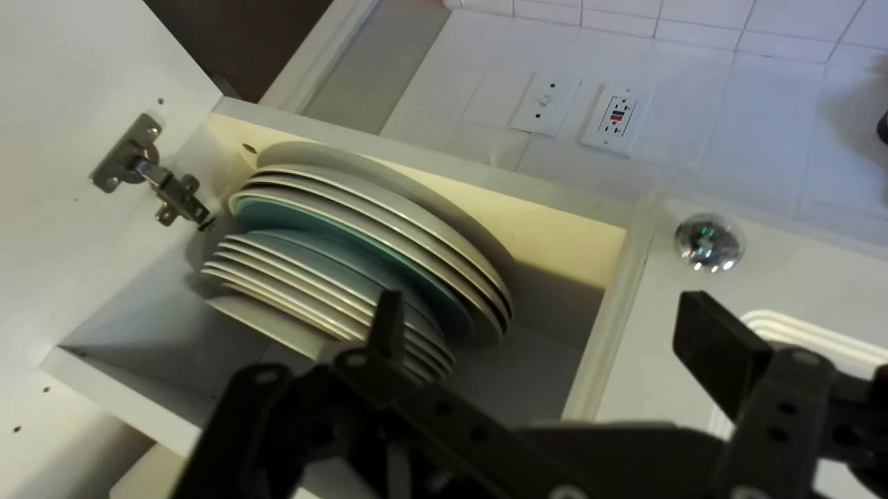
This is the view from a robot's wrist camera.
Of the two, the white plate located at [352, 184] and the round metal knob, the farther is the white plate.
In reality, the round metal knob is 4 cm wide.
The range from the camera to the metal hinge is 40 cm.
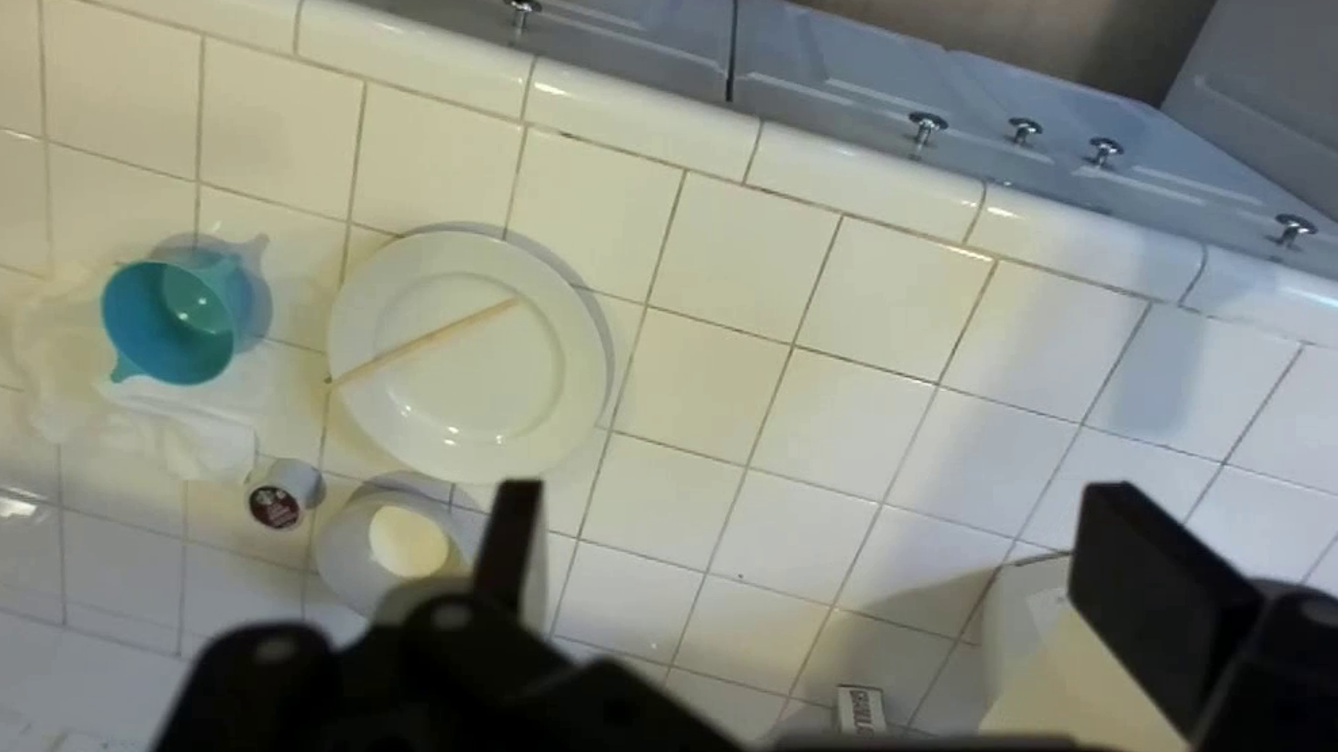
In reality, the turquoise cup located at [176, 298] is 10 cm wide.
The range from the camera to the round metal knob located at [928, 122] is 77 cm.
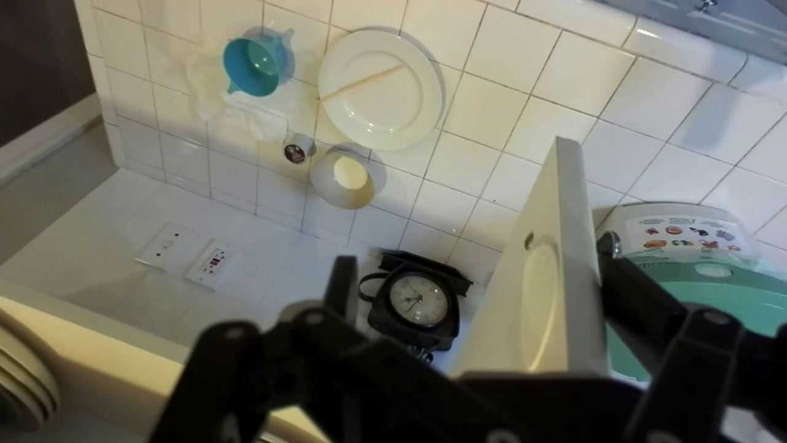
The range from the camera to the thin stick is 73 cm.
